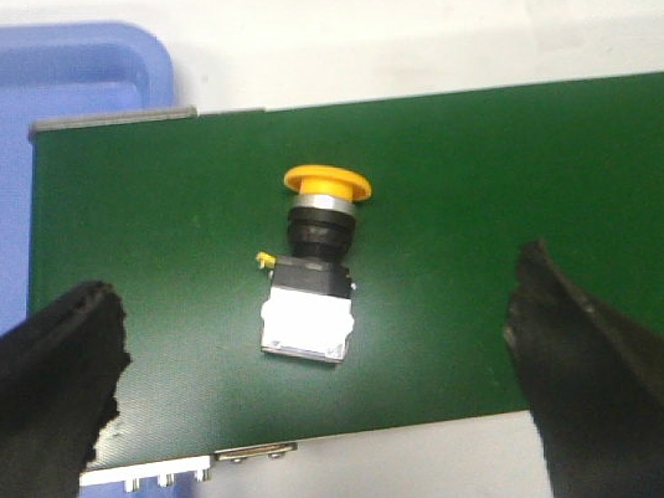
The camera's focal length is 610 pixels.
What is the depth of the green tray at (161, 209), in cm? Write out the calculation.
Physical span ≈ 14.5 cm
Edges: (363, 103), (394, 425)
Span in the image = √((394 − 363)² + (425 − 103)²) = 323 px
Depth = focal length × physical span / span in the image = 610 × 14.5 / 323 = 27.4 cm
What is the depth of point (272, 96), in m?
0.37
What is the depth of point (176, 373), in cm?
25.3
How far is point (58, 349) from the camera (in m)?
0.09
